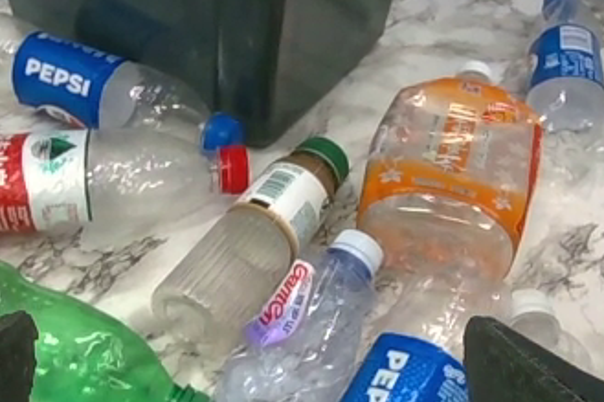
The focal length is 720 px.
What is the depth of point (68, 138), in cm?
45.7
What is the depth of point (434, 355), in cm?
37.1
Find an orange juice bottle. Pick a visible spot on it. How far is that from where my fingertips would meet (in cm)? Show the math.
Where the fingertips would meet: pixel (248, 333), depth ≈ 14.9 cm
Orange juice bottle: pixel (452, 167), depth ≈ 45.1 cm
Ahead = object depth − fingertip depth = 45.1 − 14.9 = 30.2 cm
Right of the fingertips ≈ 11.4 cm
Down from the fingertips ≈ -6.5 cm
Distance = √(ahead² + right² + down²) = √(30.2² + 11.4² + (-6.5)²) = 32.9 cm
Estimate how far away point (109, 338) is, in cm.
36.4
